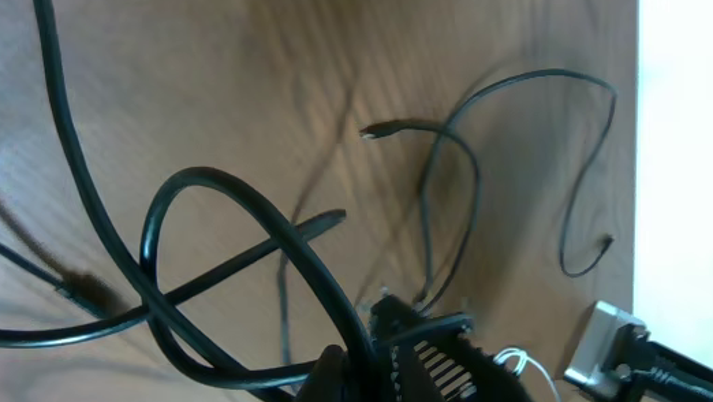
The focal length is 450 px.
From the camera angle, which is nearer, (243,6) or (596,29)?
(243,6)

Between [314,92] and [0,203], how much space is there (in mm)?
175

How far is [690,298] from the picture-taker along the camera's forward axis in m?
0.67

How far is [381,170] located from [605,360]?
20.1cm

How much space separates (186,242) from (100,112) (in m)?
0.09

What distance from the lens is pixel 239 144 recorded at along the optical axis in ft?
0.89

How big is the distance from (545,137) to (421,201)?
0.16 meters

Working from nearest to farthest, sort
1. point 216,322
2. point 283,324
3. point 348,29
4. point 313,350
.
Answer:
point 348,29, point 216,322, point 283,324, point 313,350

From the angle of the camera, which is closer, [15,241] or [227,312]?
[15,241]

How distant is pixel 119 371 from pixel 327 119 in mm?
214

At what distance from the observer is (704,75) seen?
429mm

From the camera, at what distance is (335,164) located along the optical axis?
1.034ft

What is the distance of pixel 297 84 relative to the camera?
0.904 feet

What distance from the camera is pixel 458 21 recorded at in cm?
32.1

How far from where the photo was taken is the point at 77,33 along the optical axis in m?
0.21

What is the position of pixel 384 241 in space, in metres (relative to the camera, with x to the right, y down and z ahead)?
(0.024, 0.034, 0.374)

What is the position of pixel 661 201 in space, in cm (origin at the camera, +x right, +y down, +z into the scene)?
(41.6, 0.1, 58.6)

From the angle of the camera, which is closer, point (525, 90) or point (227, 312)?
point (227, 312)

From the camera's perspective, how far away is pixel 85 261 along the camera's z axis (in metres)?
0.25

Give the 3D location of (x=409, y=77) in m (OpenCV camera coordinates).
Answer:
(0.038, -0.088, 0.318)

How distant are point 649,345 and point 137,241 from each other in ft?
0.88

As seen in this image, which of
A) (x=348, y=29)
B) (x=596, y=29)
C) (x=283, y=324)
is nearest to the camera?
(x=348, y=29)

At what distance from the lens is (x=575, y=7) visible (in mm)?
383
